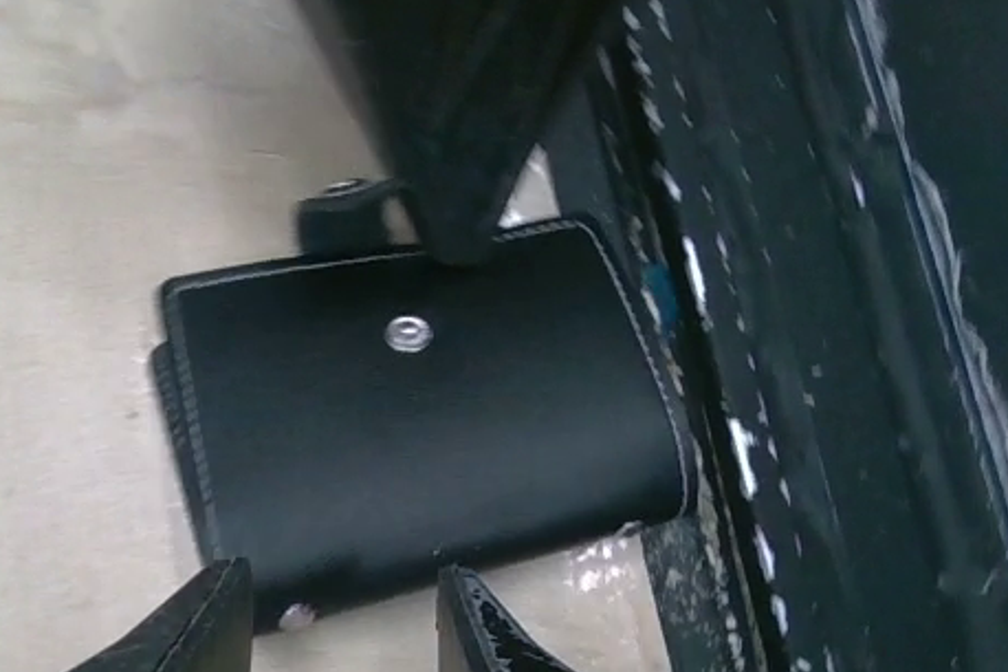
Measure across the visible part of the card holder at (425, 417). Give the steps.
Actual span: about 10.9 cm
Edge pixels: (178, 466), (653, 334)
Span in the image = sqrt((653 - 178)^2 + (466 - 334)^2) = 493 px
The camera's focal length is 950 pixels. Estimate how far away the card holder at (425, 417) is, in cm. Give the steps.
Depth = focal length * actual span / span in the image = 950 * 10.9 / 493 = 21.0 cm
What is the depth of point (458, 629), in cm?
11.7
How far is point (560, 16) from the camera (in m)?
0.175
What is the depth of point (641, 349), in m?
0.212
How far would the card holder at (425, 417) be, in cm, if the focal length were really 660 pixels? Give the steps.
Depth = focal length * actual span / span in the image = 660 * 10.9 / 493 = 14.6 cm
